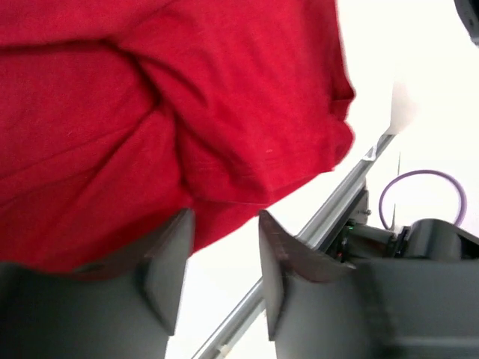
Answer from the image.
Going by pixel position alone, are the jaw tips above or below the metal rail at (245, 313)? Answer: above
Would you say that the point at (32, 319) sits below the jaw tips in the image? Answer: yes
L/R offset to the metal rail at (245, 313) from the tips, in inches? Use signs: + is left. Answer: -0.6
